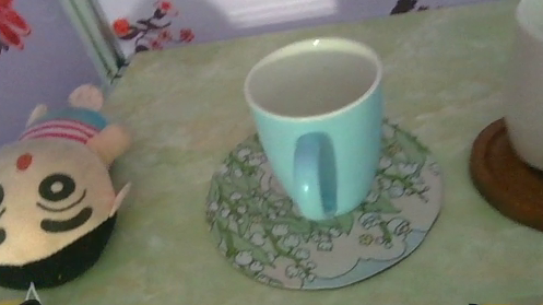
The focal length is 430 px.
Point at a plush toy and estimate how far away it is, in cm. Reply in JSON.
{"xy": [33, 215], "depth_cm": 28.1}
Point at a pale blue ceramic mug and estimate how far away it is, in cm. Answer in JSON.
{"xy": [313, 92], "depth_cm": 28.9}
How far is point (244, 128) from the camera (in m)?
0.410
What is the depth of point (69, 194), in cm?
29.3
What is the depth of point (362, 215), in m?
0.304
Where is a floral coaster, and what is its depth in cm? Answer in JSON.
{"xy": [283, 250], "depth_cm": 29.9}
